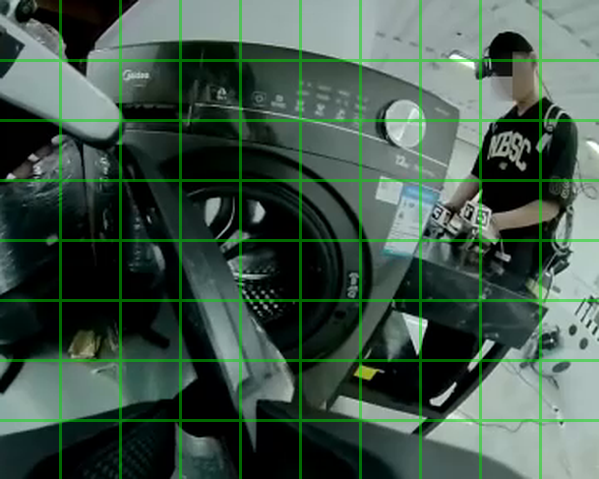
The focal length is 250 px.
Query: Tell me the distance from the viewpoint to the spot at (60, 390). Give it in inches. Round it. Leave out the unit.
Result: 17
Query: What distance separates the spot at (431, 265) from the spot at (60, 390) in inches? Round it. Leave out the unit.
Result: 42
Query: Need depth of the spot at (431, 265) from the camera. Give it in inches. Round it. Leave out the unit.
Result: 23
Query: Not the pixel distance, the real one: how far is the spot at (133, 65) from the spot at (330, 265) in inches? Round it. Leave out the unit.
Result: 17
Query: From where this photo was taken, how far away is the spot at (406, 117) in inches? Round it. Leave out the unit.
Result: 13
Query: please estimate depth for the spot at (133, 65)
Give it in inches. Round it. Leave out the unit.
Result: 11
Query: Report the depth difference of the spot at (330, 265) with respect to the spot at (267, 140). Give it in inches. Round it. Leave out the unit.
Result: 4
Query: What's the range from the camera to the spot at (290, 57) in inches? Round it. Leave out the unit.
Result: 12
